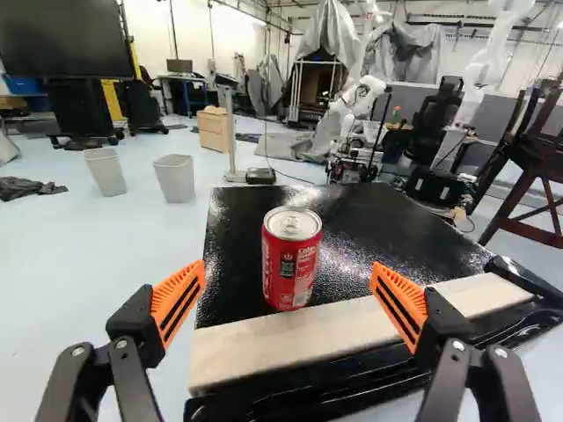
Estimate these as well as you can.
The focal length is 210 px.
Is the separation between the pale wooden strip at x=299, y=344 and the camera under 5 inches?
No
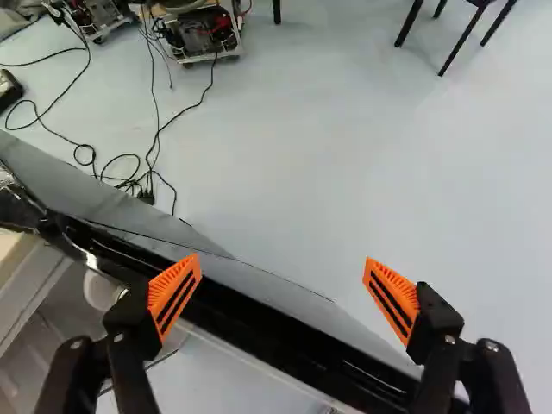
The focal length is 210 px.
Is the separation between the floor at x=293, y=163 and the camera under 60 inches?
Yes
